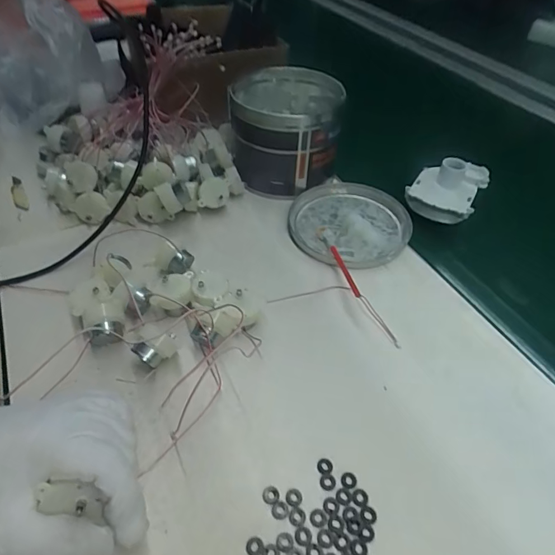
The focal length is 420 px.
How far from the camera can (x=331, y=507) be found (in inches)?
10.63

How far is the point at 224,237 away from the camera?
438 mm

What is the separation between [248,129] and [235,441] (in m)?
0.31

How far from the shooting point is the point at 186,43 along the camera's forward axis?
46.3cm

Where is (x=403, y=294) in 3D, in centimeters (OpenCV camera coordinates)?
(12.1, 1.6, 40.5)

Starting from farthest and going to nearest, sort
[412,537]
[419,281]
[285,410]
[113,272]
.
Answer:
1. [419,281]
2. [113,272]
3. [285,410]
4. [412,537]

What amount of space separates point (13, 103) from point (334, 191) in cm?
40.6

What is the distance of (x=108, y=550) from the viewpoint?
8.53 inches

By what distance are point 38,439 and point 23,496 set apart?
29 mm

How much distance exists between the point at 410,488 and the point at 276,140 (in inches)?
13.40

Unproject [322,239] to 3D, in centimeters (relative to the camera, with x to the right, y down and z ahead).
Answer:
(4.8, -4.1, 44.5)

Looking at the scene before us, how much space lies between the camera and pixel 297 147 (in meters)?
0.45

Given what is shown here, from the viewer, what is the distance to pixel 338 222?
0.47 metres

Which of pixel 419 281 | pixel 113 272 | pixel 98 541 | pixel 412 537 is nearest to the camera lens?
pixel 98 541

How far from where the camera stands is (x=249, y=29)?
1.775 ft

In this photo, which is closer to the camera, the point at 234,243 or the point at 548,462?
the point at 548,462

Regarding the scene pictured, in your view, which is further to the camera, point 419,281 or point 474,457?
point 419,281

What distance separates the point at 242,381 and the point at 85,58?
47.0 centimetres

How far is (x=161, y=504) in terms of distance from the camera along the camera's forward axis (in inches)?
10.47

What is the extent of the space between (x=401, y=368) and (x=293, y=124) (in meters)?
0.26

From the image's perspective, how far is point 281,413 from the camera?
1.033 ft

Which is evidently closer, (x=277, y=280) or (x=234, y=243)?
(x=277, y=280)

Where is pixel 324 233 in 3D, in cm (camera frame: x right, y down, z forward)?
(5.0, -4.7, 44.8)
